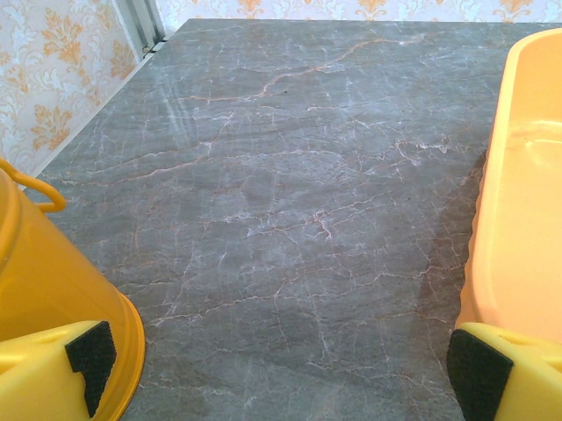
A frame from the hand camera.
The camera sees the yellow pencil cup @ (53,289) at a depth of eleven centimetres.
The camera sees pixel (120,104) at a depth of thirty-two centimetres.
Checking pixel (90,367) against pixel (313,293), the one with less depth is pixel (90,367).
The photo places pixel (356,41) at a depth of thirty-six centimetres.
